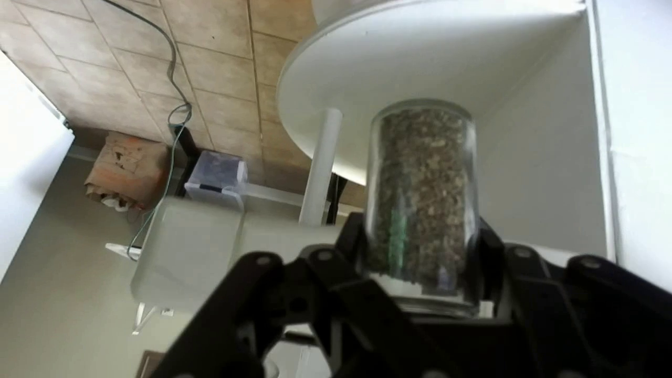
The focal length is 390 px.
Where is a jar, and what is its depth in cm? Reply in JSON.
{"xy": [421, 213], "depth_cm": 13.4}
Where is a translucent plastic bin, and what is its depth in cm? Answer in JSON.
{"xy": [218, 180], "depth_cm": 242.9}
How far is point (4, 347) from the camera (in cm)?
242.6
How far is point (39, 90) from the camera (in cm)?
215.6
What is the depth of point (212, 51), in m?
1.550
